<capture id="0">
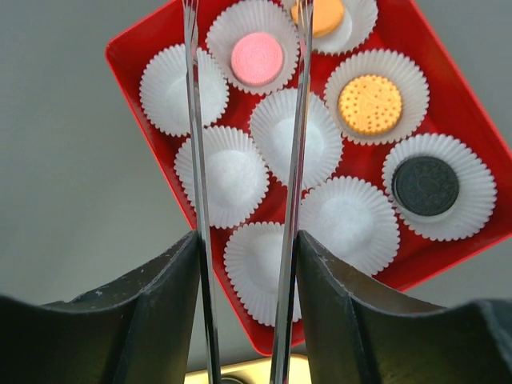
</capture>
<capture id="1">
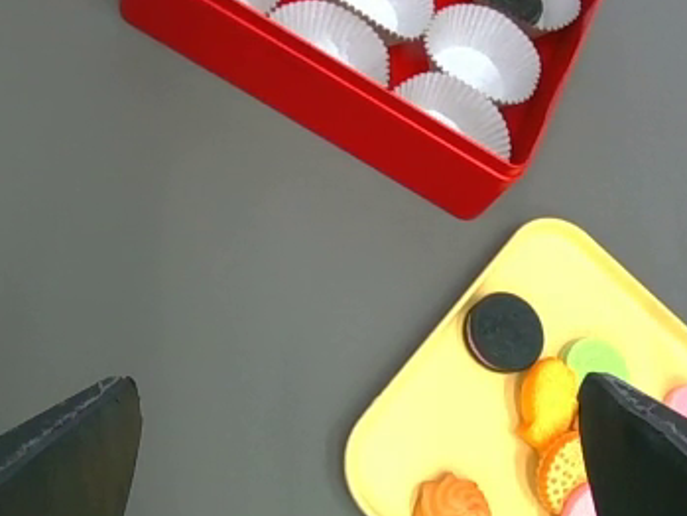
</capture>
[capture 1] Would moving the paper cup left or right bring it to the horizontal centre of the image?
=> Left.
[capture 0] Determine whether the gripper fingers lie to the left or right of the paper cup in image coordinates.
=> Right.
